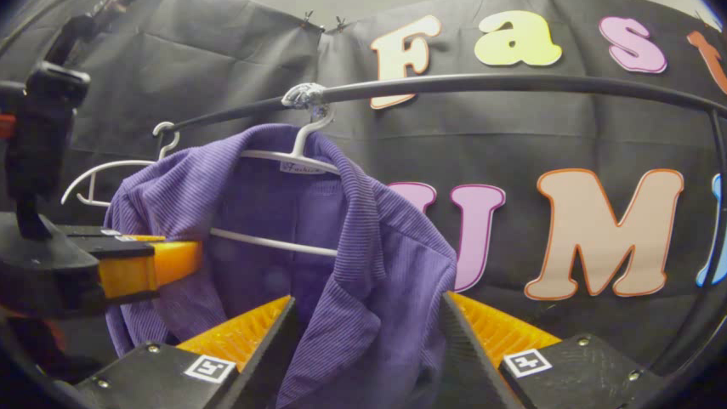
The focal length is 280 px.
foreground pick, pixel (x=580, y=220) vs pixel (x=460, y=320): pixel (x=460, y=320)
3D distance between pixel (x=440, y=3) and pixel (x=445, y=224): 837 millimetres
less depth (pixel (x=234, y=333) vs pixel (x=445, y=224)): pixel (x=234, y=333)
